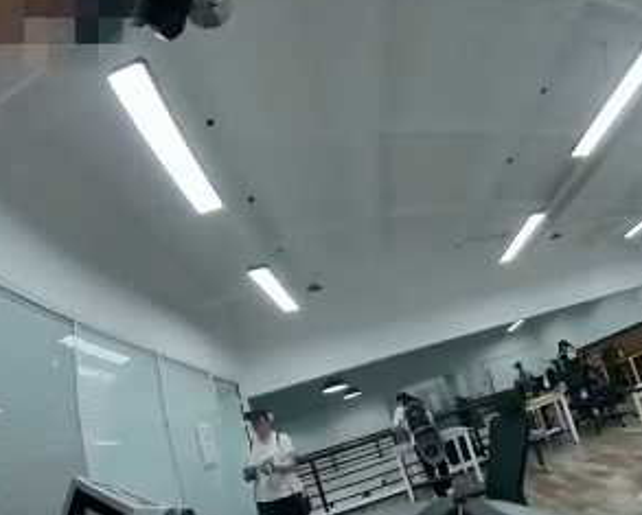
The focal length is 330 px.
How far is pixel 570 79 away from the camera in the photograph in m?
2.488

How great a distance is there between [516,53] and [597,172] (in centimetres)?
229.8

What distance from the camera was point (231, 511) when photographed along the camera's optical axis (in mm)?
3112

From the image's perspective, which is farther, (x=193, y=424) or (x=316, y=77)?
(x=193, y=424)

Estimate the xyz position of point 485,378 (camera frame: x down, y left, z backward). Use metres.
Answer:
(1.771, -2.338, -4.236)

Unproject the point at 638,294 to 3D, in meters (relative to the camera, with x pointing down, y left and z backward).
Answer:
(0.421, -5.602, -4.094)

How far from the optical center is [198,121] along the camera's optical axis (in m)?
2.891

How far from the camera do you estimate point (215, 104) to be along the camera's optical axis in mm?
2788

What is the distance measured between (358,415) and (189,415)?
2294 millimetres

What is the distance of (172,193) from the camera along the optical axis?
11.132ft

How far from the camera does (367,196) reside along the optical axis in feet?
12.739

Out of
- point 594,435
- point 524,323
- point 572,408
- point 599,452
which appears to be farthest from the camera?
point 524,323

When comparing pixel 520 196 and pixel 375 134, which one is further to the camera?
pixel 520 196

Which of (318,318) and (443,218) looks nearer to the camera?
(443,218)

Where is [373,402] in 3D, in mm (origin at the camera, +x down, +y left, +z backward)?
(2068, -655, -4507)

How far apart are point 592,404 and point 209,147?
533.4 cm

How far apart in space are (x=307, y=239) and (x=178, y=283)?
5.331 ft

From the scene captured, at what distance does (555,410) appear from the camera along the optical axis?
12.495ft

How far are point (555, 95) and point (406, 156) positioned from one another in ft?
5.433

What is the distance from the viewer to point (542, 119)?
2.942 m

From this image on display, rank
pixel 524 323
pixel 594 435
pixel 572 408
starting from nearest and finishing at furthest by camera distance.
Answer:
pixel 594 435, pixel 572 408, pixel 524 323

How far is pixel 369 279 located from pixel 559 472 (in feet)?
12.059

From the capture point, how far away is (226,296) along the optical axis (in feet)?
15.717
